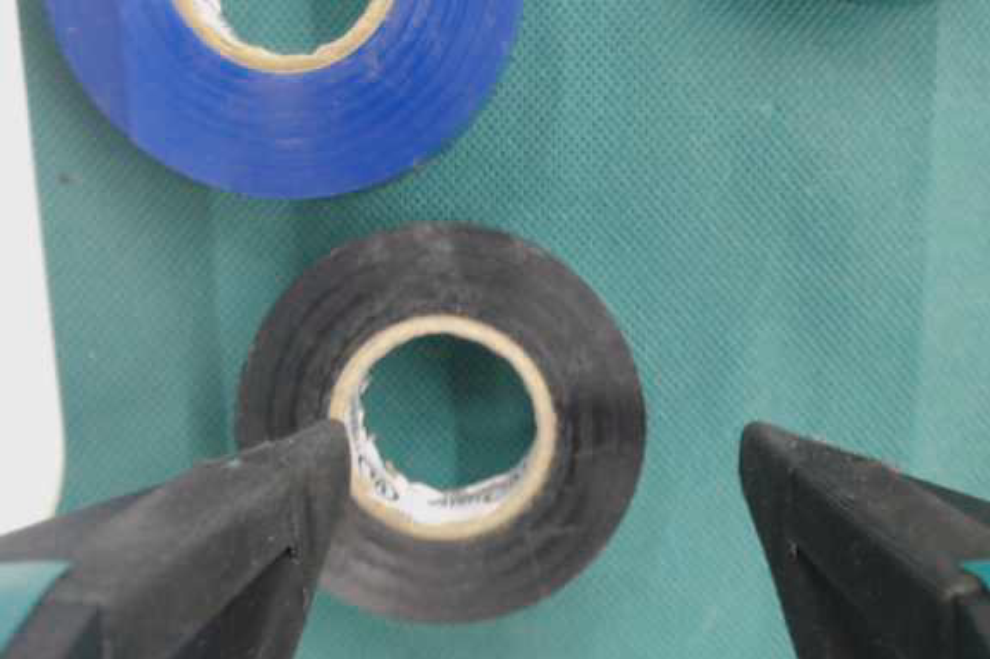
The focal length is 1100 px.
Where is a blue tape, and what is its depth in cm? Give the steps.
Pixel: (341, 128)
Opposite edges: (95, 99), (484, 99)
Span in pixels = 484 - 95 = 389 px
True span ≈ 6.1 cm
Distance = focal length × true span / span in pixels = 1100 × 6.1 / 389 = 17.2 cm
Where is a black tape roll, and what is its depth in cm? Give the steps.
Pixel: (513, 537)
Opposite edges: (344, 246), (552, 591)
Span in pixels = √((552 - 344)² + (591 - 246)²) = 403 px
True span ≈ 6.5 cm
Distance = focal length × true span / span in pixels = 1100 × 6.5 / 403 = 17.7 cm
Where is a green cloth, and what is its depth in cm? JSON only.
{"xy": [829, 205], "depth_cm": 19.2}
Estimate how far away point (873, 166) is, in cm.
19.1
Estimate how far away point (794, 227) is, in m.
0.193
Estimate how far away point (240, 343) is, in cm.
19.4
